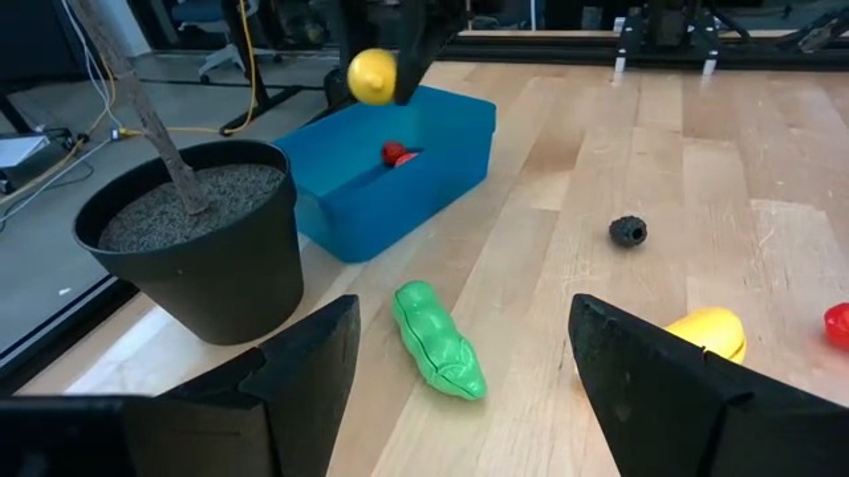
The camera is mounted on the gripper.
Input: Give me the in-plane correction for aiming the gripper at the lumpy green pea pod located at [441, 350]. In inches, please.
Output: left: 0.2 in; down: 3.0 in
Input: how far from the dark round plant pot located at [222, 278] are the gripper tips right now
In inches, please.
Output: approx. 7.0 in
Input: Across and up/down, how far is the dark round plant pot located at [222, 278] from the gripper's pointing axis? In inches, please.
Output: left: 4.9 in; down: 1.7 in
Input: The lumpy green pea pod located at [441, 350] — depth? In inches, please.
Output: approx. 9.0 in
